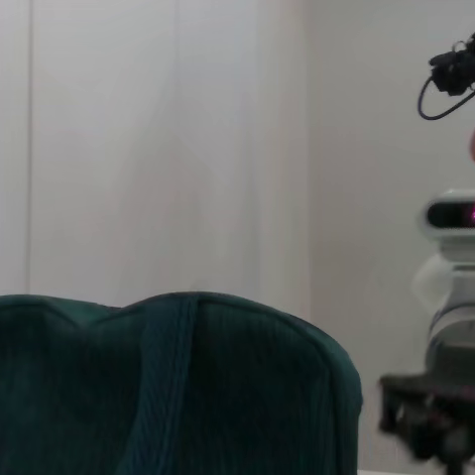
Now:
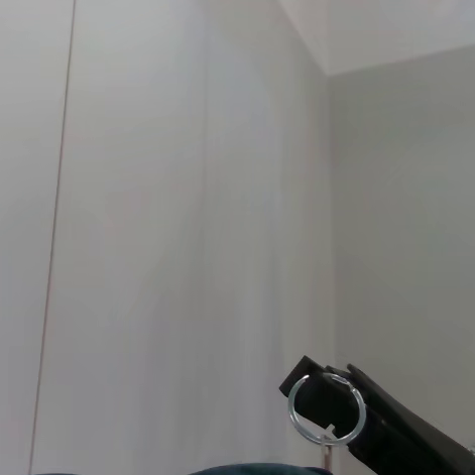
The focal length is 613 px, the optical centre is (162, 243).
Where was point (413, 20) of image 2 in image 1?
out of view
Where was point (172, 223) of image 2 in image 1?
[146, 103]
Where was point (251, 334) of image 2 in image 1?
[228, 211]
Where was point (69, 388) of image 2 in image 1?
[57, 265]
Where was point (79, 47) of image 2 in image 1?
out of view
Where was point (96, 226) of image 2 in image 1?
[70, 107]
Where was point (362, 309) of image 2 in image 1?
[334, 183]
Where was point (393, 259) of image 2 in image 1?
[365, 132]
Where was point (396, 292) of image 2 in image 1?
[367, 165]
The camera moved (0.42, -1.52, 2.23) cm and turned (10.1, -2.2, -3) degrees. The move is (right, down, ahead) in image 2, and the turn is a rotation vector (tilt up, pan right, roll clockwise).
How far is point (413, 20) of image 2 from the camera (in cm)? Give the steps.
Match in image 1: out of view, so can't triangulate
Depth by eye: about 178.4 cm
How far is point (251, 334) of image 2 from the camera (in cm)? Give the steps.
Match in image 1: (228, 211)
Lens distortion: small
With the camera's turn undone = (228, 211) rotated by (-10.1, 2.2, 3) degrees = (251, 324)
Shift in y = 324 - 334 = -10 px
Pixels from centre = 324 - 243 = 81 px
Depth = (focal length * move down - pixels from centre * move ahead) / shift = (613 * (-1.52) - 81 * 2.23) / (-10) = (-931.76 - 180.63) / (-10) = -1112.39 / (-10) = 111.2 cm
